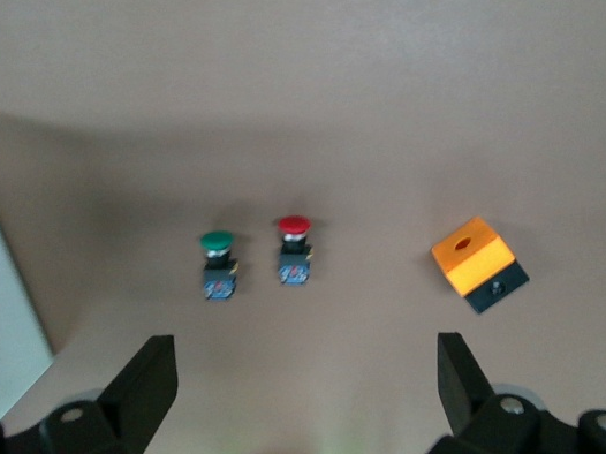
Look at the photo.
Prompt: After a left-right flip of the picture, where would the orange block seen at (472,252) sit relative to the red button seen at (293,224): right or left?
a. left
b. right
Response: a

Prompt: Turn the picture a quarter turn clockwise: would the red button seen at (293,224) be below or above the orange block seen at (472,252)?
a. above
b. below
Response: a

